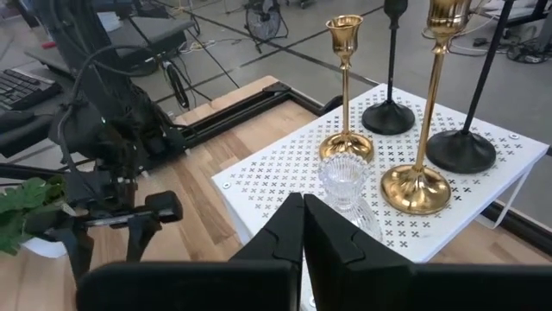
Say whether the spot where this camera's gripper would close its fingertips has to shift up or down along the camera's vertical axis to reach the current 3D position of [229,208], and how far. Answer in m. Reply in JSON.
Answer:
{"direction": "down", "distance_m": 0.043}

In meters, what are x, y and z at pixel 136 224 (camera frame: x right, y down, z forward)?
(-0.184, 0.088, 0.368)

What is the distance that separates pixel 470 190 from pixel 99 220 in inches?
17.60

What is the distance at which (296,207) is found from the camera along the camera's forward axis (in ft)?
0.294

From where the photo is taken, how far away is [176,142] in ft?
2.198

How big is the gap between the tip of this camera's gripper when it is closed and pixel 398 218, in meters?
0.201

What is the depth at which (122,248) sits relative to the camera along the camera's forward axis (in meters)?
0.498

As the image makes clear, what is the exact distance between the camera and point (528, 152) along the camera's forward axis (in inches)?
12.07

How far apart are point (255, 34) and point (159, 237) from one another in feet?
12.510

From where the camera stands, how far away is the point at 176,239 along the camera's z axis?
492 millimetres

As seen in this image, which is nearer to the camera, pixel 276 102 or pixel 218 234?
pixel 218 234

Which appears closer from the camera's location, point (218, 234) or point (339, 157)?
point (339, 157)

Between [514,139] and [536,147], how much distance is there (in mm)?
21

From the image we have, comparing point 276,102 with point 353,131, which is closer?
point 353,131

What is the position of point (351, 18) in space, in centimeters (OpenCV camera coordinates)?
(6.8, -12.7, 25.6)

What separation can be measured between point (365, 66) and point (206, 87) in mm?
1642

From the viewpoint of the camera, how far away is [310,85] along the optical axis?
2628mm

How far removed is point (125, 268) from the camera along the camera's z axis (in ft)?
0.113

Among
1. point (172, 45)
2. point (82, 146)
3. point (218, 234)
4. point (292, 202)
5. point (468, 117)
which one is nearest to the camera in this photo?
point (292, 202)

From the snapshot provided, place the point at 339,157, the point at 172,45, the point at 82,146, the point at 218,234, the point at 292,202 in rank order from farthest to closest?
1. the point at 172,45
2. the point at 218,234
3. the point at 82,146
4. the point at 339,157
5. the point at 292,202

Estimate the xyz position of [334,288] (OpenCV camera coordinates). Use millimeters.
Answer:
(14, 31, 67)

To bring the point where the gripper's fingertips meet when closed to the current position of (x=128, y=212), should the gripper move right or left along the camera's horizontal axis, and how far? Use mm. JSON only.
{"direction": "left", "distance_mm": 211}

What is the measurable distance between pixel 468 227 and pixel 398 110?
215 millimetres

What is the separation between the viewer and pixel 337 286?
6.4cm

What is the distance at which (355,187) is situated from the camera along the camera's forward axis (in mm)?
205

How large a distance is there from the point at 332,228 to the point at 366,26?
4.010m

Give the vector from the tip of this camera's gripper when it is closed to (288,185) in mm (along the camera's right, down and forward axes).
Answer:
(3, 14, 223)
